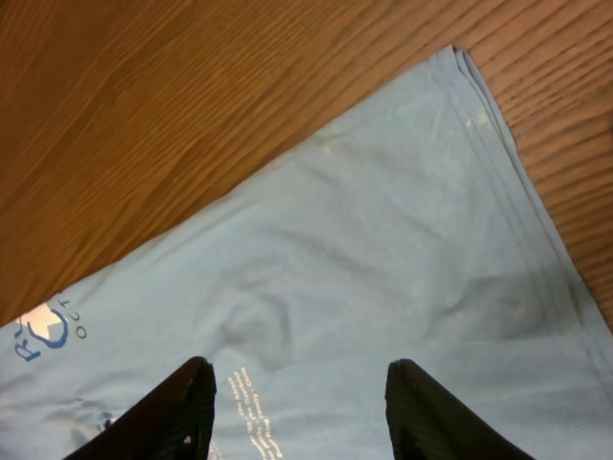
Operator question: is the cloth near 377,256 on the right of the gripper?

Yes

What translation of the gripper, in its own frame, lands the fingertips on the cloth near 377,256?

Right: 0.052 m, then down: 0.062 m, then forward: 0.174 m

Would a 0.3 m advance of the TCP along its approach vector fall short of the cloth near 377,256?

No

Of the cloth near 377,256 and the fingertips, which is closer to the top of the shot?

The cloth near 377,256

